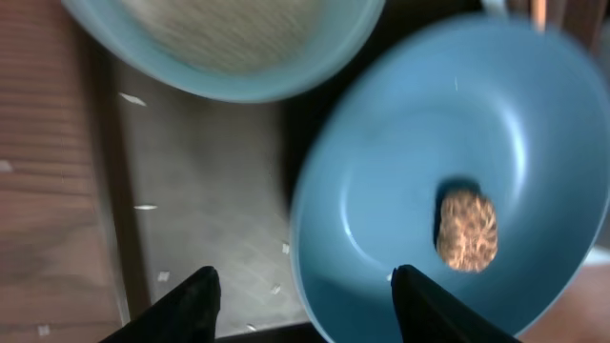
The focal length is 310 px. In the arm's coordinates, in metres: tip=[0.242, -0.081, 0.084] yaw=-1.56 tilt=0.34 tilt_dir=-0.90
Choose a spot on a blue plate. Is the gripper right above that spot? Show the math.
Blue plate: pixel (477, 106)
Where the gripper would land: (263, 193)
Offset right in the picture: about 0.131 m
Offset up in the picture: about 0.050 m
Picture right, in the arm's axes = (cos(yaw), sin(yaw)) = (cos(-1.56), sin(-1.56)) = (0.011, -1.000)
Picture up, in the arm's axes = (-sin(yaw), cos(yaw)) = (1.000, 0.011)
Move = offset right * picture right + offset up * picture up = 0.131 * (0.011, -1.000) + 0.050 * (1.000, 0.011) = (0.051, -0.130) m
Goal = tip + move = (0.242, -0.081) + (0.051, -0.130) = (0.293, -0.211) m
Length of the move = sqrt(0.051^2 + (-0.130)^2) = 0.140 m
Lined up (within 0.02 m)? 0.140 >= 0.02, so no
